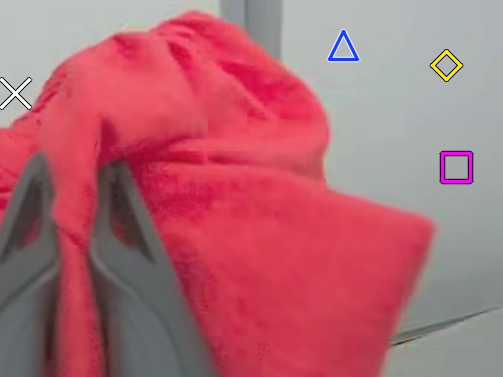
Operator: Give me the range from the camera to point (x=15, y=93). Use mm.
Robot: 554mm
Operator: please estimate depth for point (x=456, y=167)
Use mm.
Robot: 857mm
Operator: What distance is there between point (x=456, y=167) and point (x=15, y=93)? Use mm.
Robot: 572mm
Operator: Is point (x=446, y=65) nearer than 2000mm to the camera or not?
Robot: yes
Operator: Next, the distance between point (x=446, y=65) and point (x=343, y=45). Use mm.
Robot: 142mm
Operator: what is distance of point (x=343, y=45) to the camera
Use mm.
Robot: 691mm
